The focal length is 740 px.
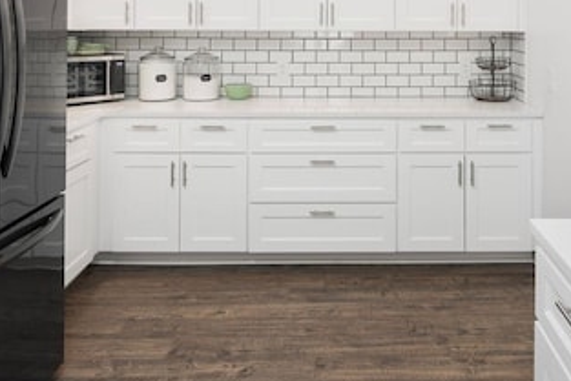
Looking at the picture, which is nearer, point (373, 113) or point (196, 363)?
point (196, 363)

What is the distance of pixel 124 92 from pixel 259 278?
1.60 meters

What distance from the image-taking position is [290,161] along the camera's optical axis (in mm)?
4242

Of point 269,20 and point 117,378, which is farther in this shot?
point 269,20

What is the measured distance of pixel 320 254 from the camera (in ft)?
14.3

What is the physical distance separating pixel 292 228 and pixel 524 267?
4.48 ft

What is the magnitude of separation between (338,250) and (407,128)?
0.81 metres

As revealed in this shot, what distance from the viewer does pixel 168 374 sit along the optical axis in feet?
9.87

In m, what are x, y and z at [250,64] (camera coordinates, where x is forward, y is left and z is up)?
(4.89, 0.23, 0.84)

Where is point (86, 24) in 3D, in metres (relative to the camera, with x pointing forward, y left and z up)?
(4.52, 1.20, 1.01)

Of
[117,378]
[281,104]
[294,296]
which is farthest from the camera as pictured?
[281,104]

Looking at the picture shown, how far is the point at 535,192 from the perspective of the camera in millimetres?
4177

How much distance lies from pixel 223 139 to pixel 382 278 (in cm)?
118

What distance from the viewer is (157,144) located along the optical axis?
4254 millimetres

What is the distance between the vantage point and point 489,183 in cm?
419

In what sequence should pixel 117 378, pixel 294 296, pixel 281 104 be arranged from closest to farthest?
pixel 117 378
pixel 294 296
pixel 281 104

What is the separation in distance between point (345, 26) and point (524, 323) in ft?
6.78

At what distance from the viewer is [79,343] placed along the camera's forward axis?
3.33m

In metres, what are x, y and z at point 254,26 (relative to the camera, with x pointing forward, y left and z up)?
(4.49, 0.19, 1.01)

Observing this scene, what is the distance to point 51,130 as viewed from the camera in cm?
273

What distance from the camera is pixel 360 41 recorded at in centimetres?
479

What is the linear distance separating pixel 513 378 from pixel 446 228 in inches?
59.3
